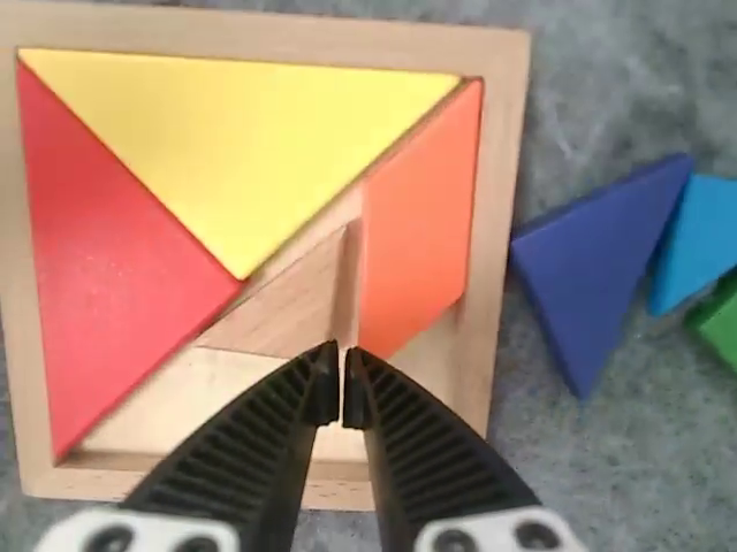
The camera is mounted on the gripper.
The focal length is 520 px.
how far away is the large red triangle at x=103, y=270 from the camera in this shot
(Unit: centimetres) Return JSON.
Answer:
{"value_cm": 12.8}
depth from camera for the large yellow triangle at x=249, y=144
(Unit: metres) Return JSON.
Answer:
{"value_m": 0.121}
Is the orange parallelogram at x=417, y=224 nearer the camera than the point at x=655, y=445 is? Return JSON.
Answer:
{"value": true}
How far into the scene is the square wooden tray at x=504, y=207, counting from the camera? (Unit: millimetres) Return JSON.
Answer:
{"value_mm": 124}
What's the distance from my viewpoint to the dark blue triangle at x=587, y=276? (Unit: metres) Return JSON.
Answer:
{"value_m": 0.127}
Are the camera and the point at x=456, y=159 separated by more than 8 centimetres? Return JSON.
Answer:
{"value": true}
